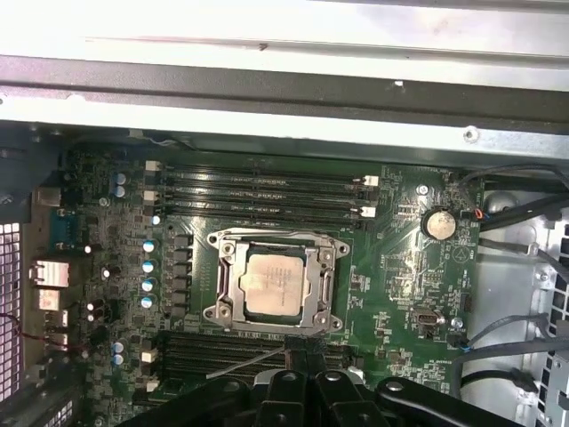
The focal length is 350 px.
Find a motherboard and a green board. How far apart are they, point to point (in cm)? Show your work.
Motherboard: at (216, 255), depth: about 26.2 cm
Green board: at (397, 270), depth: about 25.9 cm
Offset across the image: about 13.5 cm
Depth offset = 26.2 - 25.9 = 0.3 cm
Total distance = sqrt(offset across the image^2 + depth offset^2) = sqrt(13.5^2 + 0.3^2) = 13.5 cm
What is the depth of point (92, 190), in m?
0.262
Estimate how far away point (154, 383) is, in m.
0.252
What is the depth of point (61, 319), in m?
0.254
